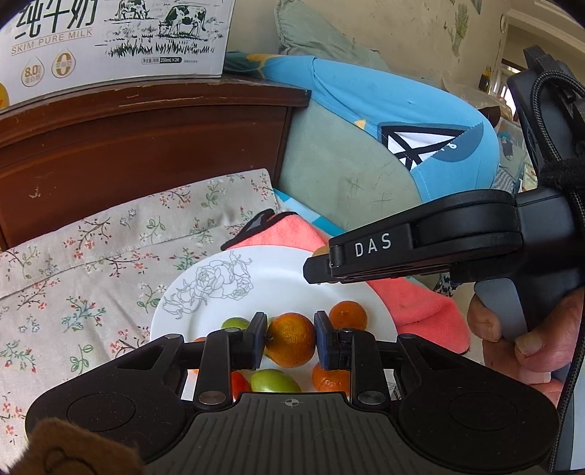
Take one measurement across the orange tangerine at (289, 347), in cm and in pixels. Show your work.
Actual size ~ 2.9 cm
Edge pixels: (287, 368), (295, 312)
Size in pixels = sqrt((295 - 287)**2 + (368 - 312)**2) = 57 px
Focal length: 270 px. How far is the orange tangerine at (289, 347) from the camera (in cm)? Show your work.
Distance = focal length * actual size / size in pixels = 270 * 2.9 / 57 = 13.7 cm
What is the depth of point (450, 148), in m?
0.258
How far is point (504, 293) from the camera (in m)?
0.094
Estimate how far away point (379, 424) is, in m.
0.051
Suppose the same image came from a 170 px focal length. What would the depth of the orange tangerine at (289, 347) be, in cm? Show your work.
Distance = focal length * actual size / size in pixels = 170 * 2.9 / 57 = 8.6 cm
